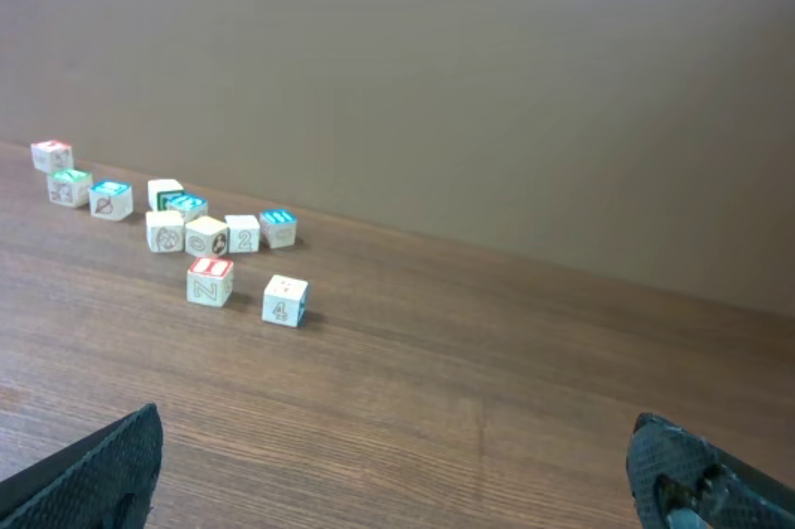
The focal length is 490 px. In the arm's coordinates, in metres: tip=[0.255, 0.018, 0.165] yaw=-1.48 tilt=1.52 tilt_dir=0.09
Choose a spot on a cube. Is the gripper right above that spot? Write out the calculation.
Cube: at (286, 292)
Where the gripper would land: below the image
Gap right in the image ≈ -0.064 m
Gap up in the image ≈ 0.272 m
Image right, in the arm's axes = (cos(yaw), sin(yaw)) = (cos(-1.48), sin(-1.48)) = (0.091, -0.996)
Image up, in the arm's axes = (-sin(yaw), cos(yaw)) = (0.996, 0.091)
Move = gap right · image right + gap up · image up = -0.064 · (0.091, -0.996) + 0.272 · (0.996, 0.091) = (0.265, 0.088) m
New position = tip + move = (0.255, 0.018) + (0.265, 0.088) = (0.520, 0.106) m
Length of the move = √(0.265² + 0.088²) = 0.279 m
Lined up (within 0.02 m)? 0.279 ≥ 0.02, so no
